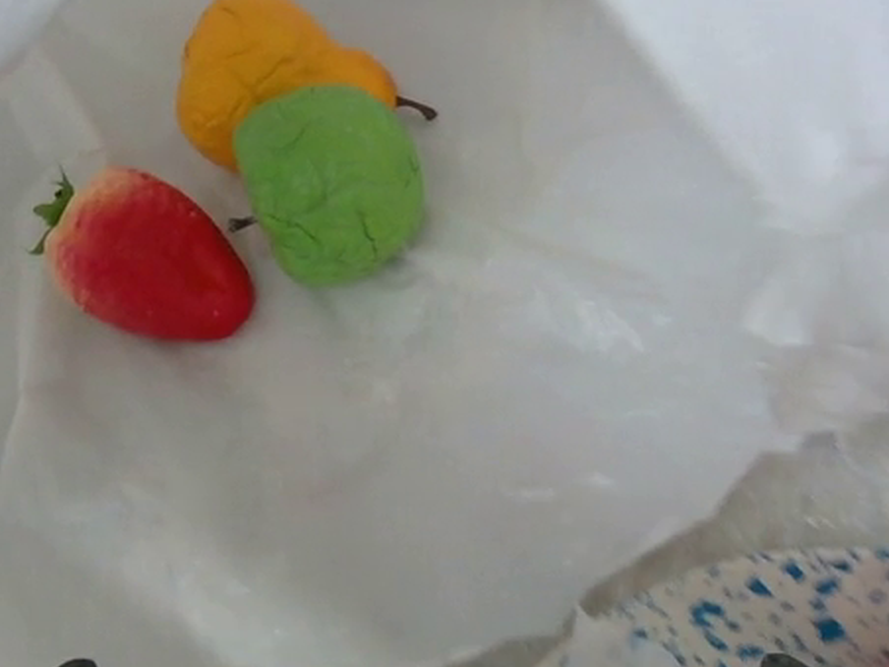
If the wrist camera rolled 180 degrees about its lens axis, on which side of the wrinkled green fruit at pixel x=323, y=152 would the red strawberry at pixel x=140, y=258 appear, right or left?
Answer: right
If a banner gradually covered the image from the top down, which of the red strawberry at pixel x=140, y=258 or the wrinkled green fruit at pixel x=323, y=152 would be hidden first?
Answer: the wrinkled green fruit
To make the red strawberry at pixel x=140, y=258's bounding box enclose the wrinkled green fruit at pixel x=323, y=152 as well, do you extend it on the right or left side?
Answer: right
